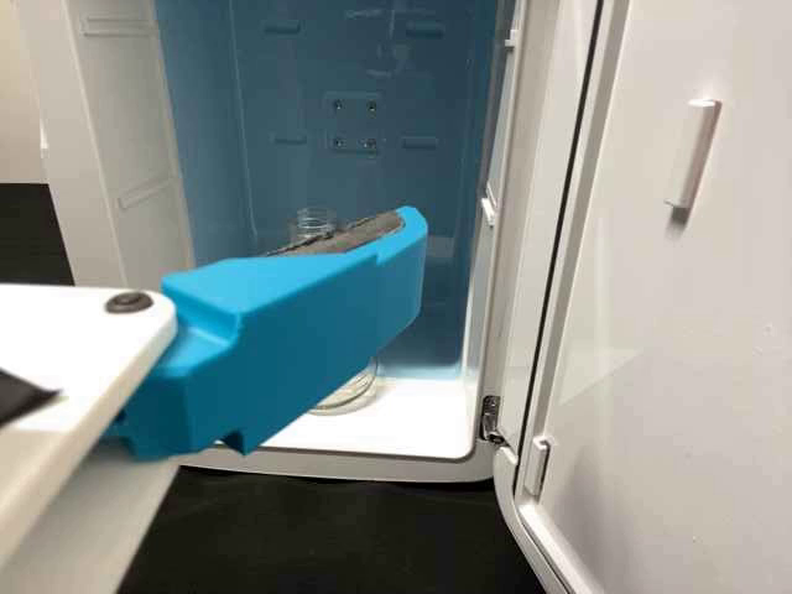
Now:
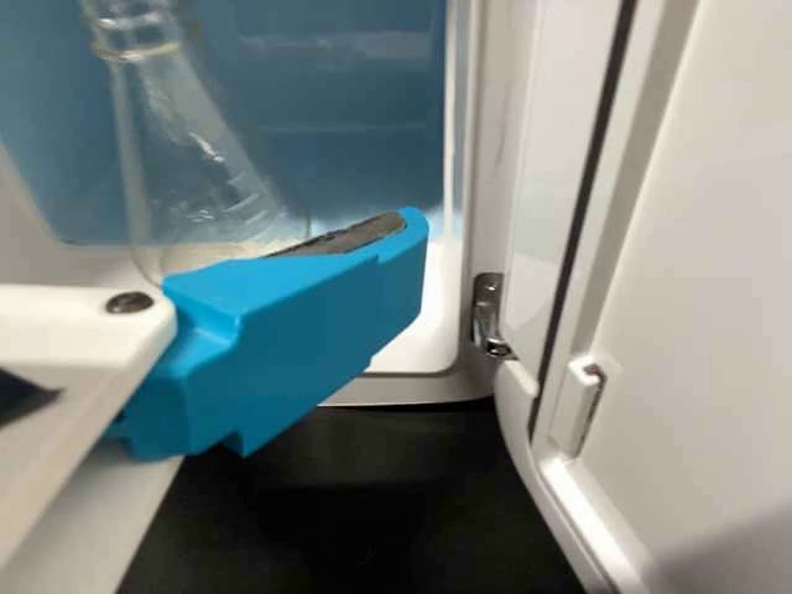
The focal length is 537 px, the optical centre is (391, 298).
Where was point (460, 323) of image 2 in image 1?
[474, 427]
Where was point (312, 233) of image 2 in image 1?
[374, 368]
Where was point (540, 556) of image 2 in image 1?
[519, 575]
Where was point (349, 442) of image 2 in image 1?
[398, 503]
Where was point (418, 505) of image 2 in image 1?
[443, 542]
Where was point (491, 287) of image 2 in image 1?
[493, 404]
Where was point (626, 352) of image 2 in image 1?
[558, 430]
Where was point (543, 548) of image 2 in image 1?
[521, 572]
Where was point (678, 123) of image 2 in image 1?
[568, 329]
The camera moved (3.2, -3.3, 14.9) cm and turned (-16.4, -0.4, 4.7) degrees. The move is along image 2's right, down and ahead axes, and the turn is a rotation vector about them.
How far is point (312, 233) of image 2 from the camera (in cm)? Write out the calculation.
In image 1: (374, 368)
Lens distortion: small
Without the rotation = (374, 368) rotated by (16.4, 0.4, -4.7) degrees = (377, 214)
Parallax in x = 377 - 312 = 65 px
Pixels from centre = 377 - 391 = -14 px
Depth = (focal length * move right - pixels from centre * move ahead) / parallax = (537 * 3.2 - (-14) * 14.9) / 65 = (1718.4 - (-208.6)) / 65 = 1927 / 65 = 29.6 cm
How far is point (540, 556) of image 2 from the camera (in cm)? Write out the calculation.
In image 1: (519, 575)
Lens distortion: small
Without the rotation = (519, 575) rotated by (16.4, 0.4, -4.7) degrees = (525, 392)
Parallax in y = 392 - 556 = -164 px
Pixels from centre = 392 - 298 = 94 px
Depth = (focal length * move down - pixels from centre * move ahead) / parallax = (537 * (-3.3) - 94 * 14.9) / (-164) = (-1772.1 - 1400.6) / (-164) = -3172.7 / (-164) = 19.3 cm
